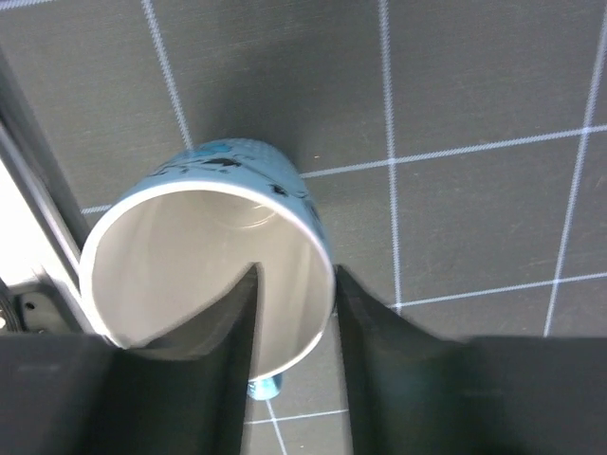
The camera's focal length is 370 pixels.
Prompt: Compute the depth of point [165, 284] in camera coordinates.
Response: 15.6 cm

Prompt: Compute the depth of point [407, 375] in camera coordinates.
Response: 5.1 cm

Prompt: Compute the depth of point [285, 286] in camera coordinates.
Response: 16.6 cm

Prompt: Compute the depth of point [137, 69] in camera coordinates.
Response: 18.4 cm

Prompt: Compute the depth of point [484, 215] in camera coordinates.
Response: 22.7 cm

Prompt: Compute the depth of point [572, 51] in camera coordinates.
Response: 18.6 cm

